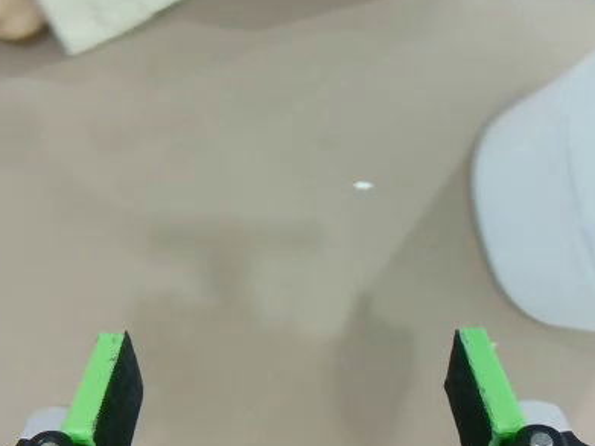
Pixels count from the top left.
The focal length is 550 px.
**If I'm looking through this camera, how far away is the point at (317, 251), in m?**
Approximately 0.273 m.

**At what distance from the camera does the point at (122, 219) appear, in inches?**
Around 10.3 in.

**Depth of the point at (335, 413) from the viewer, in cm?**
Somewhere near 26.7 cm.

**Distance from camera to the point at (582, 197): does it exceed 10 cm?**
Yes.

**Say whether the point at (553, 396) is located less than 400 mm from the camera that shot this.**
Yes.

